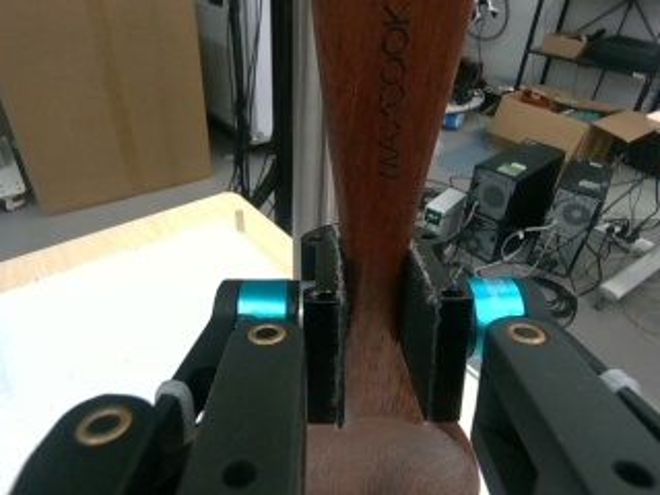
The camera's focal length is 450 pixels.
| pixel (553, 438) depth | 4.9 centimetres. |
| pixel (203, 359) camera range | 7.2 centimetres. |
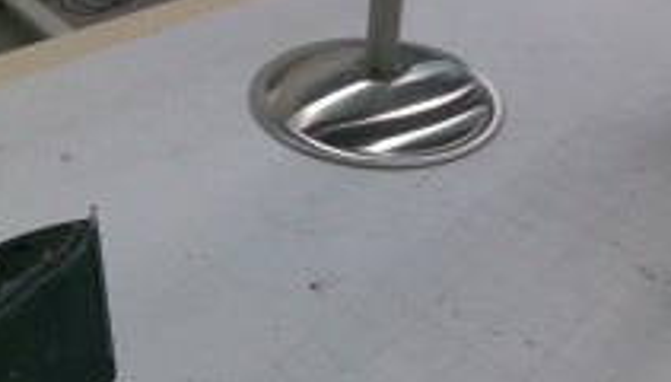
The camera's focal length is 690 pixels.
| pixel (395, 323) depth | 27.5 centimetres. |
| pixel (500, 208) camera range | 33.6 centimetres. |
